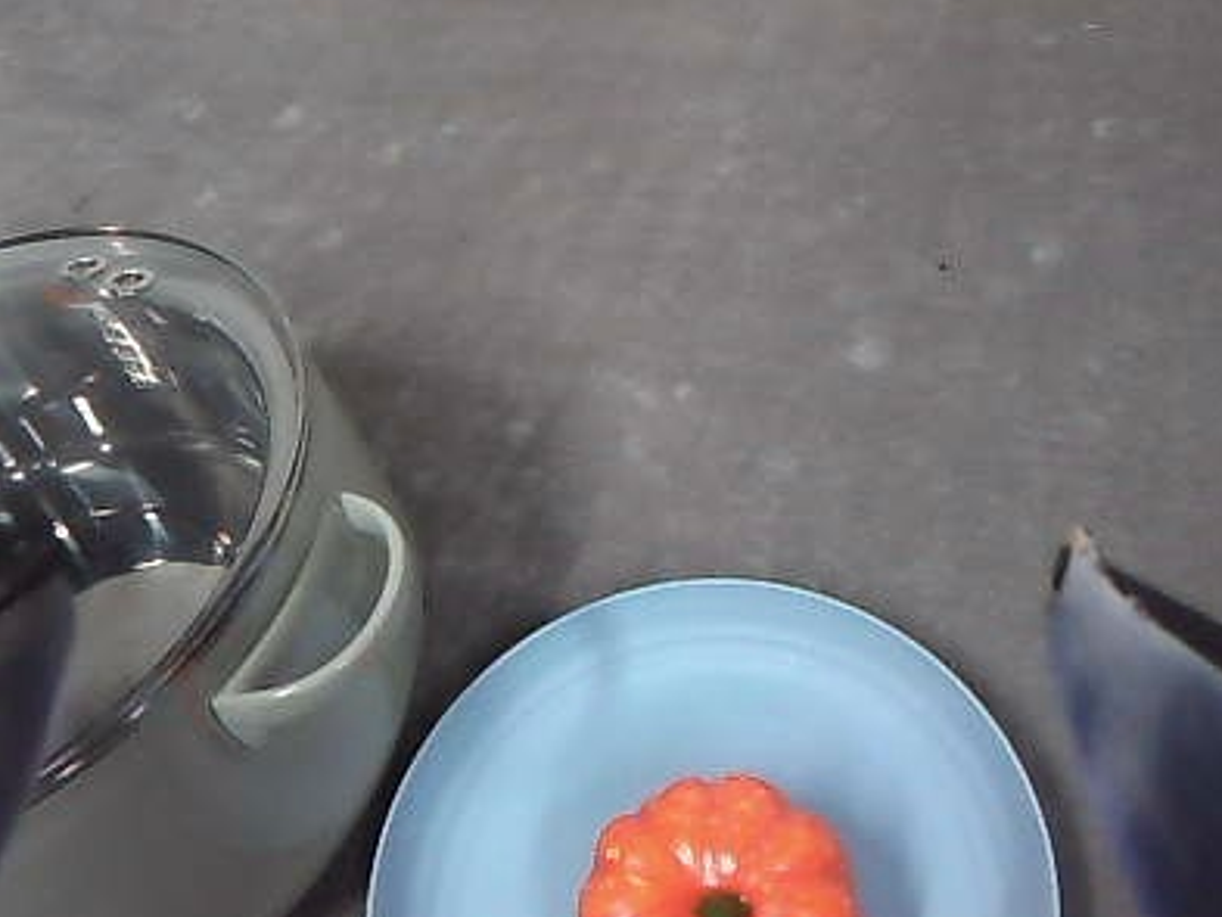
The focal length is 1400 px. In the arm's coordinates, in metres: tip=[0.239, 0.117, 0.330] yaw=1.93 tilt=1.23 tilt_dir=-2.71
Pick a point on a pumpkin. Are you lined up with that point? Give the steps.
Pumpkin: at (722, 912)
Going straight down, the gripper lands: below the image
Error right in the image ≈ -0.003 m
Error up in the image ≈ 0.089 m
Image right, in the arm's axes = (cos(yaw), sin(yaw)) = (cos(1.93), sin(1.93)) = (-0.352, 0.936)
Image up, in the arm's axes = (-sin(yaw), cos(yaw)) = (-0.936, -0.352)
Move = error right × image right + error up × image up = -0.003 × (-0.352, 0.936) + 0.089 × (-0.936, -0.352) = (-0.082, -0.034) m
Target = tip + move = (0.239, 0.117) + (-0.082, -0.034) = (0.157, 0.083) m
Distance to move = √((-0.082)² + (-0.034)²) = 0.089 m
Lined up (within 0.02 m)? 0.089 ≥ 0.02, so no
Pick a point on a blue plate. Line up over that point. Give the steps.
Blue plate: at (912, 738)
Going straight down, the gripper lands: below the image
Error right in the image ≈ 0.057 m
Error up in the image ≈ 0.160 m
Image right, in the arm's axes = (cos(yaw), sin(yaw)) = (cos(1.93), sin(1.93)) = (-0.352, 0.936)
Image up, in the arm's axes = (-sin(yaw), cos(yaw)) = (-0.936, -0.352)
Move = error right × image right + error up × image up = 0.057 × (-0.352, 0.936) + 0.160 × (-0.936, -0.352) = (-0.170, -0.003) m
Target = tip + move = (0.239, 0.117) + (-0.170, -0.003) = (0.069, 0.114) m
Distance to move = √((-0.170)² + (-0.003)²) = 0.170 m
Lined up before the move (within 0.02 m)? 0.170 ≥ 0.02, so no
